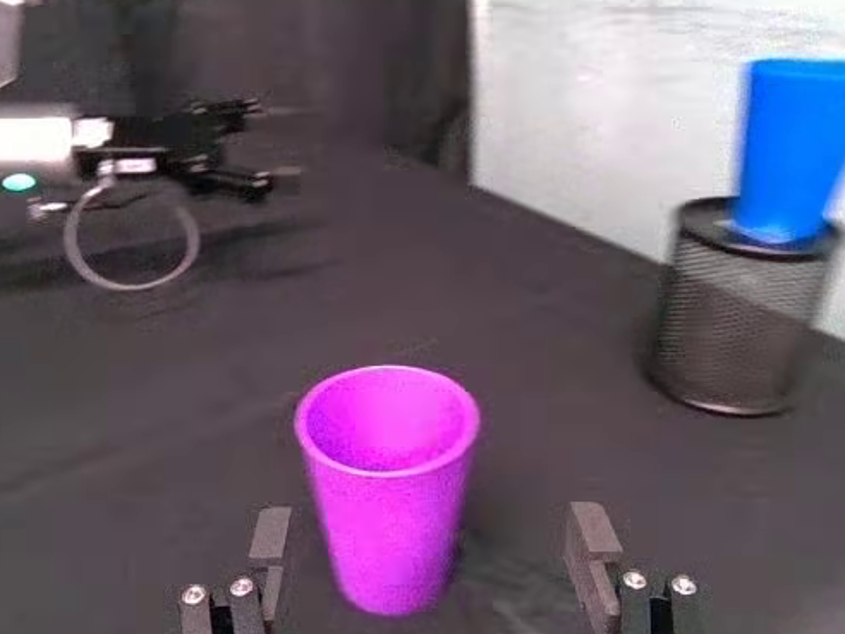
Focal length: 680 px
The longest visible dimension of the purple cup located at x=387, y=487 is 3.7 inches.
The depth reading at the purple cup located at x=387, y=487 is 8.3 inches.
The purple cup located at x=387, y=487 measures 2.2 inches across.
